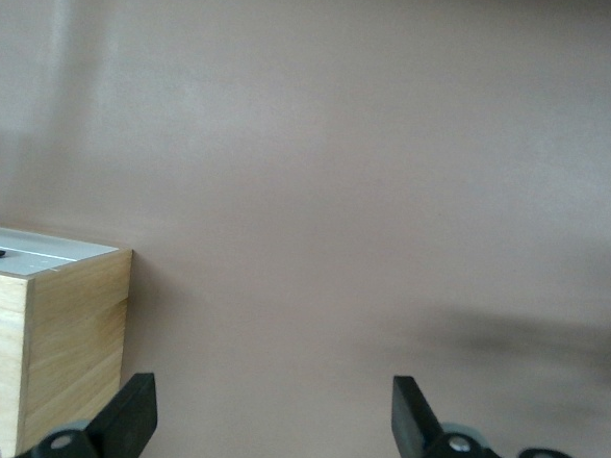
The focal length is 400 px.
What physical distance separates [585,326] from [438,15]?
46.1 cm

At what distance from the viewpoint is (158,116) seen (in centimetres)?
56.7

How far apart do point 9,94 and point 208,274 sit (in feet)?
1.28

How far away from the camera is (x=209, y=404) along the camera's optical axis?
604mm

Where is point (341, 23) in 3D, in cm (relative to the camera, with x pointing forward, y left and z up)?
(53.4, -4.8, 27.1)

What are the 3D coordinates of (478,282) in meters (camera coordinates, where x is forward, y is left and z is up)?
(0.550, -0.237, -0.074)

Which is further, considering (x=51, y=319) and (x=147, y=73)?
(x=147, y=73)

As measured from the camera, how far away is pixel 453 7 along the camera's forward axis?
520mm

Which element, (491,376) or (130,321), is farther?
(130,321)

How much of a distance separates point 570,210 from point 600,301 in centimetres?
13.1

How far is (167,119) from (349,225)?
0.969ft

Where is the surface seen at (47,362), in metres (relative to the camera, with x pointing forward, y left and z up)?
(0.435, 0.284, -0.147)

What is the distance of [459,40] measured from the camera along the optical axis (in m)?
0.52

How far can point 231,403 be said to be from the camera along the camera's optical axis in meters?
0.60

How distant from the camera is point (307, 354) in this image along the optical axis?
1.910 ft

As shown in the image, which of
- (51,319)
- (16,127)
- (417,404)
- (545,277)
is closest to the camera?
(417,404)

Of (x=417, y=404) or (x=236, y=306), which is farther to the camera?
(x=236, y=306)

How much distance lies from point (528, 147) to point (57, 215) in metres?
0.67

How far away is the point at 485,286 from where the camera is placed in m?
0.55

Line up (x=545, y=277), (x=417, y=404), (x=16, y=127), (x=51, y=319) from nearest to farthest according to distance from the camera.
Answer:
(x=417, y=404) < (x=51, y=319) < (x=545, y=277) < (x=16, y=127)

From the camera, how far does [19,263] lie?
434mm

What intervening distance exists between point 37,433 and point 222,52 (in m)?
0.51

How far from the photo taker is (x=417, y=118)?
0.54 metres
